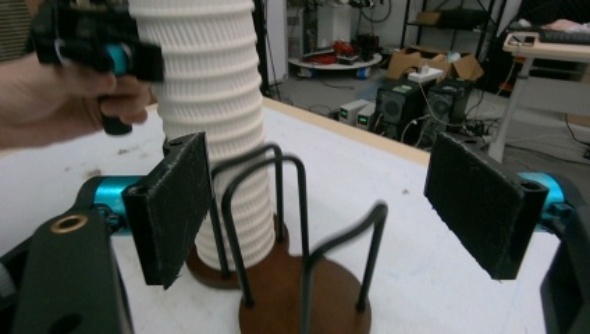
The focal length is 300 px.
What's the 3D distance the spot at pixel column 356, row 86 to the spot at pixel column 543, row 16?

1.47 m

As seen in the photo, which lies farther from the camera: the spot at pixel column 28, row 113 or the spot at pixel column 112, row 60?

the spot at pixel column 28, row 113

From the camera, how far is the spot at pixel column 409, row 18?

3.16 m

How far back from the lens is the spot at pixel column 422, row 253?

0.30 m

